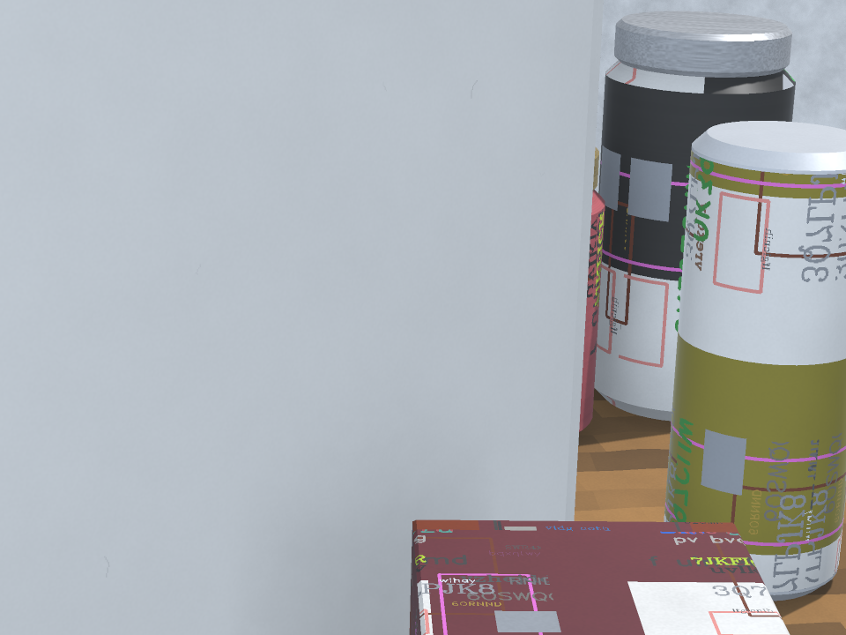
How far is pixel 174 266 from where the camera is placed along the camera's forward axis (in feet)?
1.16

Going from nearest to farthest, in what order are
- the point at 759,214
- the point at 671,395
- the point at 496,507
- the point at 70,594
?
1. the point at 70,594
2. the point at 496,507
3. the point at 759,214
4. the point at 671,395

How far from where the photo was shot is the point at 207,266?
359mm

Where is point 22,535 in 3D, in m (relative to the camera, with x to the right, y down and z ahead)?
(-0.079, 0.043, 0.347)

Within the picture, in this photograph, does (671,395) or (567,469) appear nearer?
(567,469)

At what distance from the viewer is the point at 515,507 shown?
0.44 meters

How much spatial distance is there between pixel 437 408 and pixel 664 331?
247mm

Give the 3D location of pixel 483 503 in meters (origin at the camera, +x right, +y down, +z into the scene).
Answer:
(0.015, 0.045, 0.430)

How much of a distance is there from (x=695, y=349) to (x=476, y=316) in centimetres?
11.4

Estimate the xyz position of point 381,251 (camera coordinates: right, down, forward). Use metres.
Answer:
(-0.009, -0.014, 0.389)

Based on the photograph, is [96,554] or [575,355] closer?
[96,554]

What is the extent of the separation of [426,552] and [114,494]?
67 mm

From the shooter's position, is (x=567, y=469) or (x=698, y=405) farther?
(x=698, y=405)

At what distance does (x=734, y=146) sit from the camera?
1.592 ft

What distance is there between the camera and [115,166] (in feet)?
1.11

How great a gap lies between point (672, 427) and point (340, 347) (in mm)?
167

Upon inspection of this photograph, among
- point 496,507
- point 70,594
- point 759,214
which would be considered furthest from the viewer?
point 759,214

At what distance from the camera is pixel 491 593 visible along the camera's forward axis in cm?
35.6

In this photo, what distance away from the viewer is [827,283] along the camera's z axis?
0.49m

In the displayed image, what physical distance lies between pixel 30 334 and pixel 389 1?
0.10 metres

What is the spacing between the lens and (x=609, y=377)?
0.66m

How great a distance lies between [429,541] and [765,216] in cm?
15.6

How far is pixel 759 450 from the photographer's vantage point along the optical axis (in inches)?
19.69
